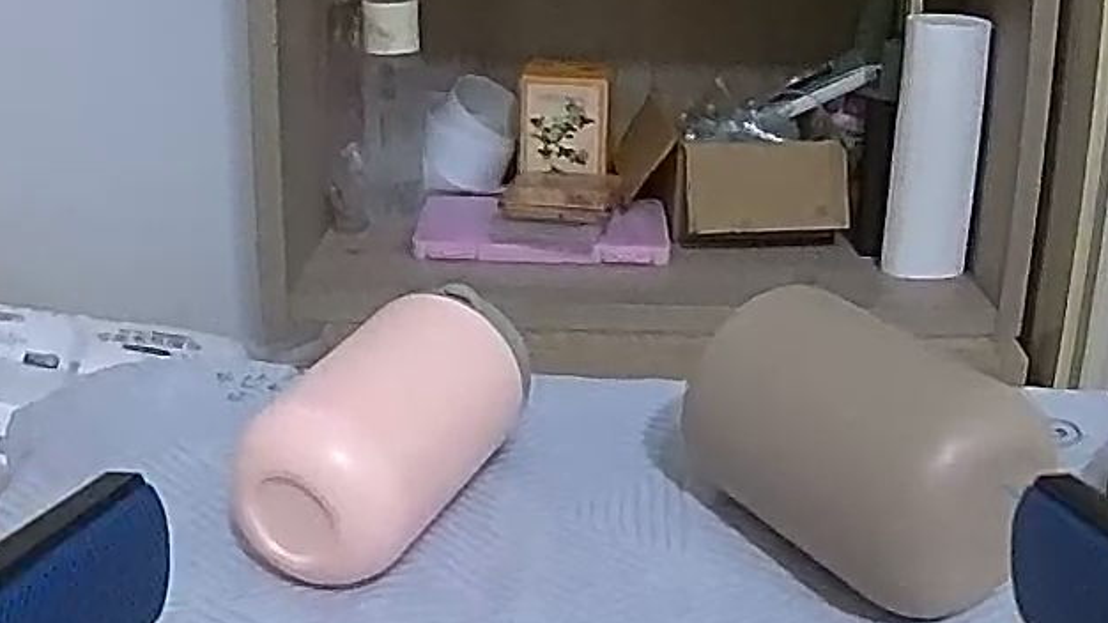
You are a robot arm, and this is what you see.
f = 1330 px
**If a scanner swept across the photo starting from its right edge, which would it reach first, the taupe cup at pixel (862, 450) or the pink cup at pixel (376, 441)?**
the taupe cup

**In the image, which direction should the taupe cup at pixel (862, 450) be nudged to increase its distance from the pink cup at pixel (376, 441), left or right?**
right

